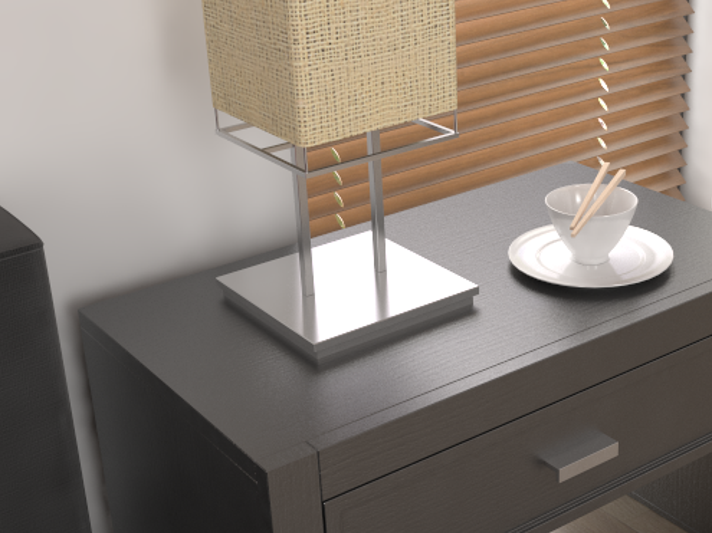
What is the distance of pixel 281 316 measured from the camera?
127 centimetres

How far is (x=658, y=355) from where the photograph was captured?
1.29 m

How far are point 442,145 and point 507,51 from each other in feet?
0.59

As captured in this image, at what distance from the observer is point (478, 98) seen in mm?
1996

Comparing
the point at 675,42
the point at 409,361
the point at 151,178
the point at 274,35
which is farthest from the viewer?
the point at 675,42

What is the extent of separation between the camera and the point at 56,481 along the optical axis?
1.25m

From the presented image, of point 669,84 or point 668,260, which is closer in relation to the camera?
point 668,260

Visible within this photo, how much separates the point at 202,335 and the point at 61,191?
0.23 m

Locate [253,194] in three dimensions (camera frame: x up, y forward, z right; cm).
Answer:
(8, 149, -12)

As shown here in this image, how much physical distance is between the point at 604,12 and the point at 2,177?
1.13 m

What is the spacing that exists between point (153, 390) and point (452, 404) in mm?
292

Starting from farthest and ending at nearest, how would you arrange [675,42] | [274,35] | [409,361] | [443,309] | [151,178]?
[675,42] > [151,178] > [443,309] > [409,361] > [274,35]

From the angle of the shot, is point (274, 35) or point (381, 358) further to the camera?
point (381, 358)

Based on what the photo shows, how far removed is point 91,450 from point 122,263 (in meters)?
0.23

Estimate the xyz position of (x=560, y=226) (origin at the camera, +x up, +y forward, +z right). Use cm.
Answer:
(4, 135, 22)

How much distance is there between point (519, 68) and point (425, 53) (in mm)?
866

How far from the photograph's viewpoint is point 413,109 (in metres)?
1.20

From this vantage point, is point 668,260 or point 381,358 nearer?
point 381,358

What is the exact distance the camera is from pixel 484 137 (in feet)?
6.67

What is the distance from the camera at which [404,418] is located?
44.1 inches

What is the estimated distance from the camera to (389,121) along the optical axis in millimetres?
1189

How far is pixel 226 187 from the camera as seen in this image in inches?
57.8

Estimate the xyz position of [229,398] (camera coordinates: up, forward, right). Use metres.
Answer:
(-0.12, 1.17, -0.11)
